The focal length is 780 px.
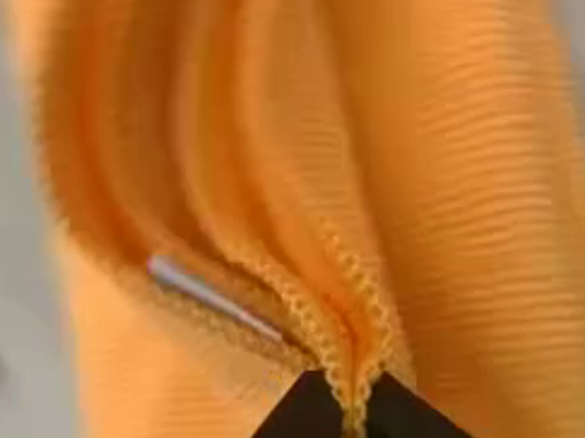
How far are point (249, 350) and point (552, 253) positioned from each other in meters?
0.048

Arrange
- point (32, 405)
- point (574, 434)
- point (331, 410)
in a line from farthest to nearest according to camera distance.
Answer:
point (32, 405), point (574, 434), point (331, 410)

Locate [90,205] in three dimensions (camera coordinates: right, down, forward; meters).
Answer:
(-0.032, -0.002, 0.121)

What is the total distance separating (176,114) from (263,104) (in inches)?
0.57

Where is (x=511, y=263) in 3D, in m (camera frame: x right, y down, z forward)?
(0.033, 0.007, 0.118)

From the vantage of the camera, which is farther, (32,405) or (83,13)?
(32,405)

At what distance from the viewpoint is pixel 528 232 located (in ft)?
0.389

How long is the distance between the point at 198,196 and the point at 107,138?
1.8cm

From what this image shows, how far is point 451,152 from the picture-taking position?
0.401ft

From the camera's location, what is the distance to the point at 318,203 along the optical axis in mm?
114

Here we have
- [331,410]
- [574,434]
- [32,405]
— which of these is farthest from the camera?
[32,405]

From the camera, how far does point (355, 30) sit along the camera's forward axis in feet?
0.431

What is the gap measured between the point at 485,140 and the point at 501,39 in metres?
0.016

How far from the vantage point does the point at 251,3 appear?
0.126 meters

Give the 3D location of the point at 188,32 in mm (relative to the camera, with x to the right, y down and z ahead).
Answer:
(-17, -30, 127)

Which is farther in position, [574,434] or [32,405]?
[32,405]

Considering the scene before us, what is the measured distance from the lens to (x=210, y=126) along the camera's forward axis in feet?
0.398

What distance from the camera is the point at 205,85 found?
0.124 meters

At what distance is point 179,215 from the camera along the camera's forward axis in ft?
0.394

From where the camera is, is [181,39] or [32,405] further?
[32,405]

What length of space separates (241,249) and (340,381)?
0.080ft

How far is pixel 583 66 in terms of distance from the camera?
0.131 meters

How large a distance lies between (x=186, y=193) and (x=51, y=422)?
0.106 metres
